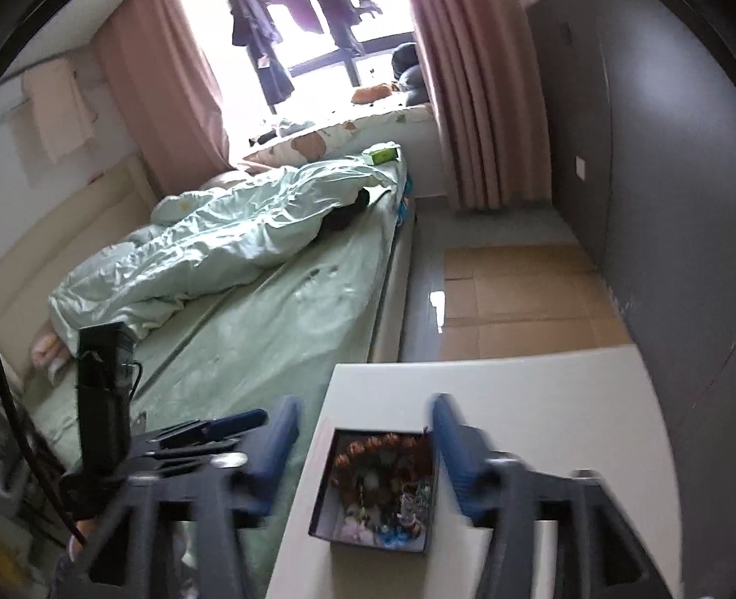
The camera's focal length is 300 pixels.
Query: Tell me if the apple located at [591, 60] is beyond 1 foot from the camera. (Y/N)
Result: can't see any apple
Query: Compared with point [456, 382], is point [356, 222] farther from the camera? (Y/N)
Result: Y
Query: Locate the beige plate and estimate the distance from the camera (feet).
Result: not in the image
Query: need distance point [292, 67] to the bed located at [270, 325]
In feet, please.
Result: 8 feet
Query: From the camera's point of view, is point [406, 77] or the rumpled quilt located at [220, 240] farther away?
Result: point [406, 77]
